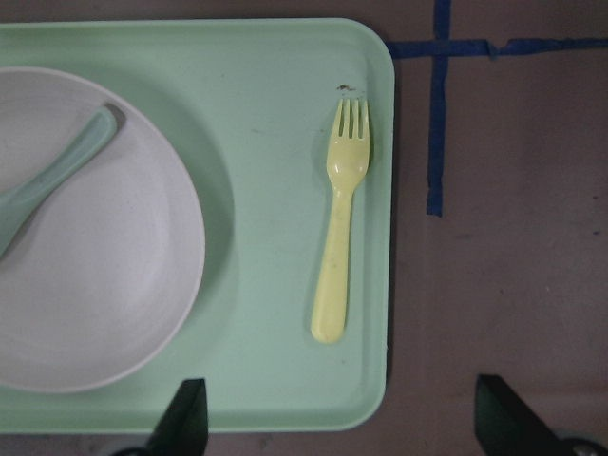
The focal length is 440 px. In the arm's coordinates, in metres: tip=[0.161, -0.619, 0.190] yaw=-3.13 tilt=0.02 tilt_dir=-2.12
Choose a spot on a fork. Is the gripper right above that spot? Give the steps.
Fork: at (349, 138)
Where the gripper would land: (322, 291)
Gap right in the image ≈ 0.019 m
Gap up in the image ≈ 0.106 m
Image right, in the arm's axes = (cos(yaw), sin(yaw)) = (cos(-3.13), sin(-3.13)) = (-1.000, -0.012)
Image up, in the arm's axes = (-sin(yaw), cos(yaw)) = (0.012, -1.000)
Move = gap right · image right + gap up · image up = 0.019 · (-1.000, -0.012) + 0.106 · (0.012, -1.000) = (-0.018, -0.106) m
Goal = tip + move = (0.161, -0.619) + (-0.018, -0.106) = (0.143, -0.725) m
Distance to move = √((-0.018)² + (-0.106)²) = 0.108 m
Lined up (within 0.02 m)? 0.108 ≥ 0.02, so no
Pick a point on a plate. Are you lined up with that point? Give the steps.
Plate: at (102, 270)
Where the gripper would land: (322, 291)
Gap right in the image ≈ -0.157 m
Gap up in the image ≈ 0.019 m
Image right, in the arm's axes = (cos(yaw), sin(yaw)) = (cos(-3.13), sin(-3.13)) = (-1.000, -0.012)
Image up, in the arm's axes = (-sin(yaw), cos(yaw)) = (0.012, -1.000)
Move = gap right · image right + gap up · image up = -0.157 · (-1.000, -0.012) + 0.019 · (0.012, -1.000) = (0.157, -0.017) m
Goal = tip + move = (0.161, -0.619) + (0.157, -0.017) = (0.318, -0.636) m
Distance to move = √(0.157² + (-0.017)²) = 0.158 m
Lined up (within 0.02 m)? 0.158 ≥ 0.02, so no
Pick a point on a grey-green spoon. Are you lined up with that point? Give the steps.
Grey-green spoon: at (20, 199)
Where the gripper would land: (322, 291)
Gap right in the image ≈ -0.201 m
Gap up in the image ≈ 0.070 m
Image right, in the arm's axes = (cos(yaw), sin(yaw)) = (cos(-3.13), sin(-3.13)) = (-1.000, -0.012)
Image up, in the arm's axes = (-sin(yaw), cos(yaw)) = (0.012, -1.000)
Move = gap right · image right + gap up · image up = -0.201 · (-1.000, -0.012) + 0.070 · (0.012, -1.000) = (0.202, -0.068) m
Goal = tip + move = (0.161, -0.619) + (0.202, -0.068) = (0.363, -0.687) m
Distance to move = √(0.202² + (-0.068)²) = 0.213 m
Lined up (within 0.02 m)? 0.213 ≥ 0.02, so no
